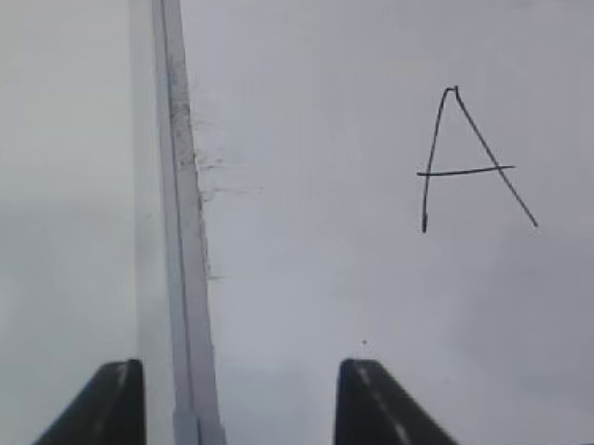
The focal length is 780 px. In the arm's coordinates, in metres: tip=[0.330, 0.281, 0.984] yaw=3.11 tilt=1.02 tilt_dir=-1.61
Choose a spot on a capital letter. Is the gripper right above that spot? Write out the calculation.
Capital letter: pixel (477, 160)
Going straight down, the gripper lands: below the image
Offset right in the image ≈ 0.127 m
Offset up in the image ≈ 0.215 m
Image right, in the arm's axes = (cos(yaw), sin(yaw)) = (cos(3.11), sin(3.11)) = (-1.000, 0.032)
Image up, in the arm's axes = (-sin(yaw), cos(yaw)) = (-0.032, -1.000)
Move = offset right * image right + offset up * image up = 0.127 * (-1.000, 0.032) + 0.215 * (-0.032, -1.000) = (-0.134, -0.211) m
Target = tip + move = (0.330, 0.281) + (-0.134, -0.211) = (0.196, 0.070) m
Distance to move = sqrt((-0.134)^2 + (-0.211)^2) = 0.250 m
Lined up (within 0.02 m)? 0.250 >= 0.02, so no
